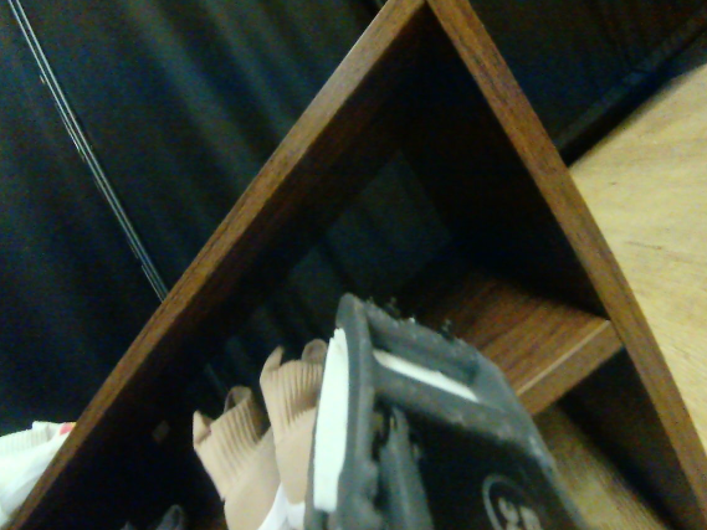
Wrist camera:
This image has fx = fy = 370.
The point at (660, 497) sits 207 mm from the camera.
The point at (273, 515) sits 217 mm from the camera.
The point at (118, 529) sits 392 mm from the camera.
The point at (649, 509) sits 213 mm from the camera.
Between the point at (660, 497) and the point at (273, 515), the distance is 201 mm.
